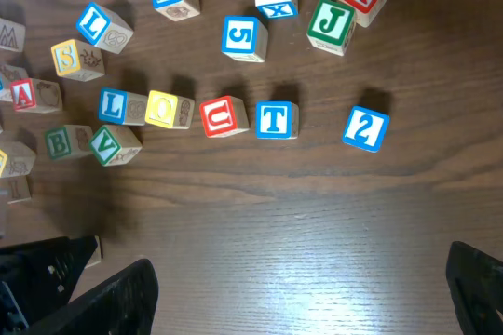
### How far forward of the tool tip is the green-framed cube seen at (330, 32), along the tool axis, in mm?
185mm.

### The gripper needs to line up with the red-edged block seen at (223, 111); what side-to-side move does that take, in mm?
Left by 60mm.

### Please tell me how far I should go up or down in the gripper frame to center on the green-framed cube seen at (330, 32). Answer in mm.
Up by 69mm.

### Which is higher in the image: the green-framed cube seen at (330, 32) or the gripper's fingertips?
The green-framed cube seen at (330, 32).

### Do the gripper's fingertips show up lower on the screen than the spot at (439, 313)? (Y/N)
N.

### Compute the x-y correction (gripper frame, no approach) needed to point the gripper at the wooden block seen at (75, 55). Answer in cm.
Left by 20.9cm; up by 4.9cm.

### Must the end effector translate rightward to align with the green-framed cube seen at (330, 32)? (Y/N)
Y.

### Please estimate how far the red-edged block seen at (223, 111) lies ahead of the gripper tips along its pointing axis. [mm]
183mm.

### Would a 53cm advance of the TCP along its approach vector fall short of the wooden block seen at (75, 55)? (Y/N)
N.

